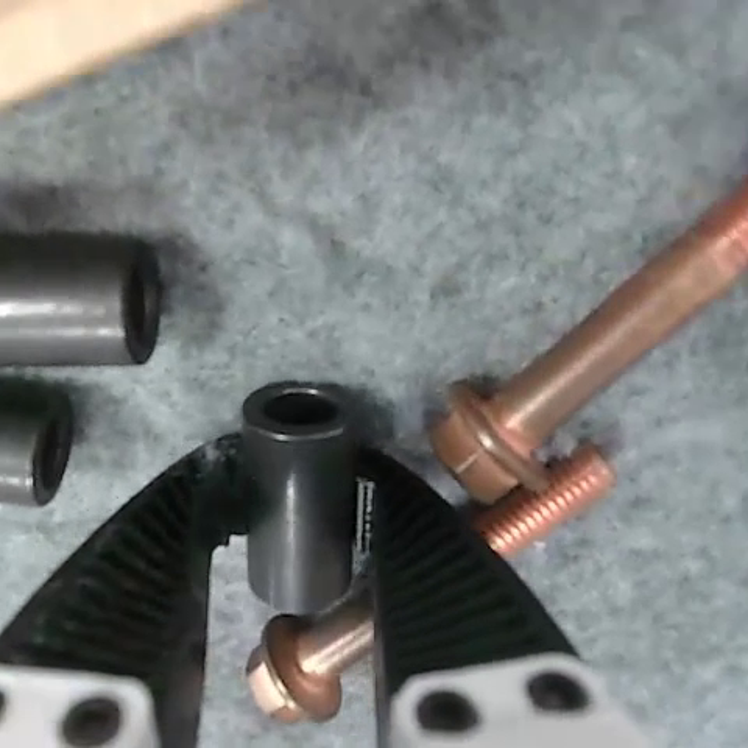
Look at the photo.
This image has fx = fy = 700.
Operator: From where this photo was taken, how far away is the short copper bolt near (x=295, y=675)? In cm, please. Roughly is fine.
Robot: It's about 12 cm away.
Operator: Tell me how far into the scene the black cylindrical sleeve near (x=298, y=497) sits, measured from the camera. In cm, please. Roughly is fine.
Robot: 10 cm or so.
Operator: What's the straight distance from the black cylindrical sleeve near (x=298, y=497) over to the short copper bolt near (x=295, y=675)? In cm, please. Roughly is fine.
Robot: It comes to 4 cm.
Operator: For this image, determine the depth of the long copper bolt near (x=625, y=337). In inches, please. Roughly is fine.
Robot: Around 4 in.
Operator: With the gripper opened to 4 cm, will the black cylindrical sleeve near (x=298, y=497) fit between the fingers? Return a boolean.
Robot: true
